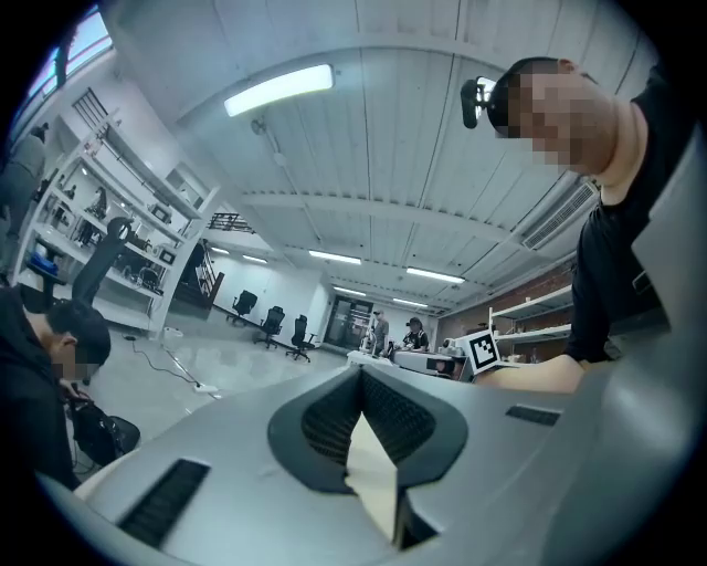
Which is closer: the spot at pixel 452,312, the spot at pixel 389,196?
Answer: The spot at pixel 389,196.
What depth does the camera see the spot at pixel 445,286 at?
Answer: 4.17 meters.
Okay, the spot at pixel 273,362 versus the spot at pixel 266,338: which one's closer to the camera?
Answer: The spot at pixel 273,362.
